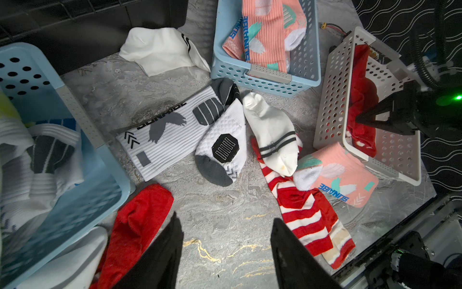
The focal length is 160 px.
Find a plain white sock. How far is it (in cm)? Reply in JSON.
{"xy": [159, 49], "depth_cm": 30.7}
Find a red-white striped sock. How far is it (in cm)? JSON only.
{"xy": [302, 215], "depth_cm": 31.5}
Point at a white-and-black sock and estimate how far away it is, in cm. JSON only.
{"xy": [175, 134], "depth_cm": 29.0}
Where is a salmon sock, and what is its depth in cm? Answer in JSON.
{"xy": [339, 180], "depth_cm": 31.8}
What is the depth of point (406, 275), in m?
0.334
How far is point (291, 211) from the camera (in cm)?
31.8
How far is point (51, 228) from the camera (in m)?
0.217
